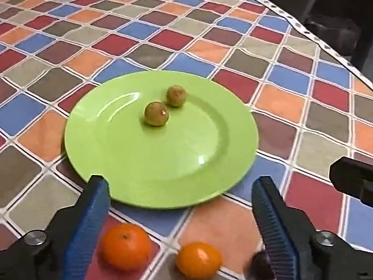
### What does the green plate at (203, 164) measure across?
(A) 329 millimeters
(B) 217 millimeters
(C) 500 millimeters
(B)

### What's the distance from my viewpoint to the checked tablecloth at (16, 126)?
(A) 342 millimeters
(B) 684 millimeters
(A)

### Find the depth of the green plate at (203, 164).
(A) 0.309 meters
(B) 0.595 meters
(A)

